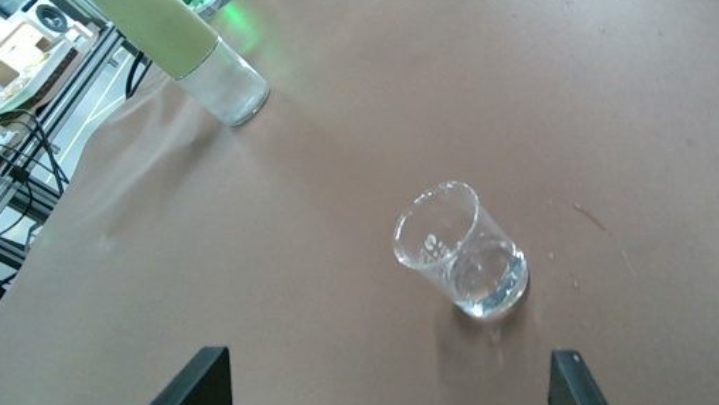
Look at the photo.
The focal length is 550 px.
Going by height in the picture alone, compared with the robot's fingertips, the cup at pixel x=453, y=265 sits higher.
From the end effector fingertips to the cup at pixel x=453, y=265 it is 92 mm.
